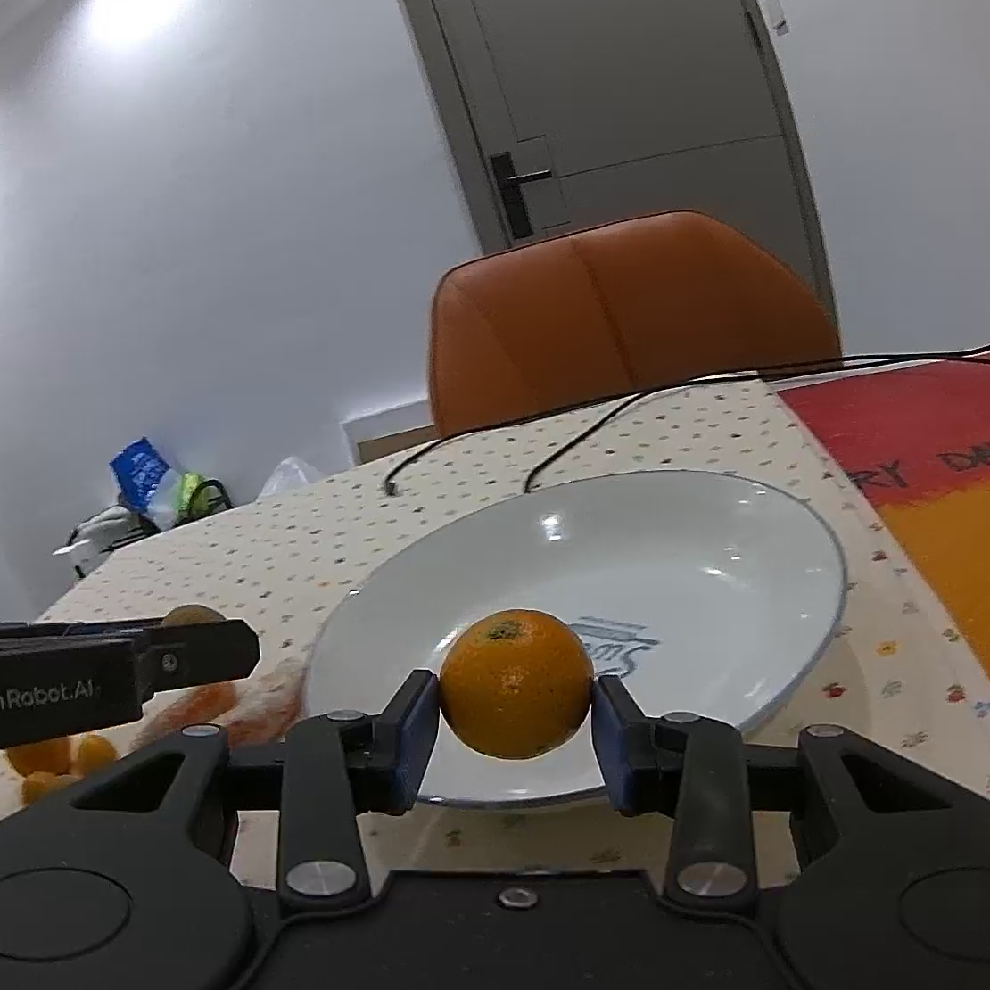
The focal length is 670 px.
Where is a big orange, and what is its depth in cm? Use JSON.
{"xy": [516, 677], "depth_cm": 13.4}
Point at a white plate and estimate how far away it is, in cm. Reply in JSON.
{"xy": [705, 588], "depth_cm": 27.4}
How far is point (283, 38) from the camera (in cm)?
140.1
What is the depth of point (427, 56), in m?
1.420
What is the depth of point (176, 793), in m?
0.069
